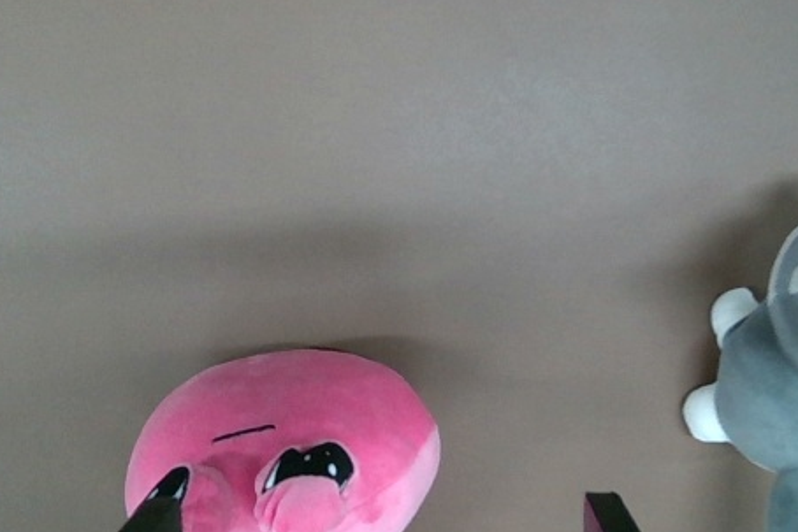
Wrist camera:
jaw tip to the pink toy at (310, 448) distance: 179 millimetres
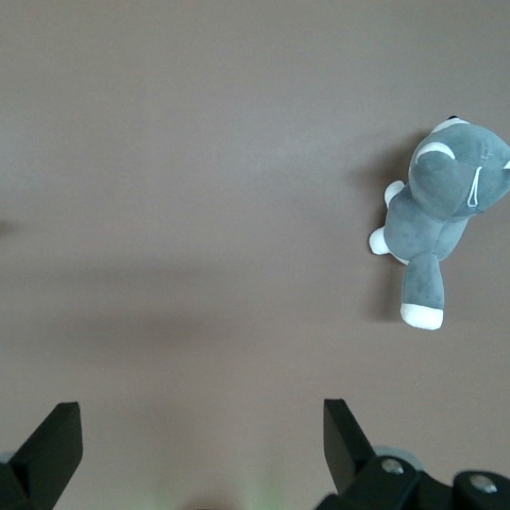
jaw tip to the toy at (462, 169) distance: 436 millimetres
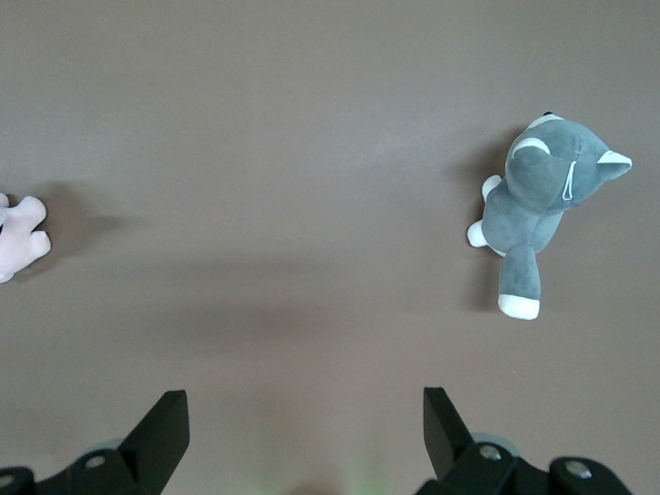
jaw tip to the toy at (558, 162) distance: 437 millimetres
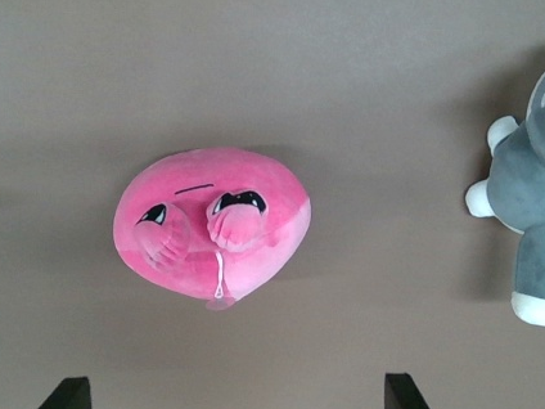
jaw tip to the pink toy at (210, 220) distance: 226 millimetres
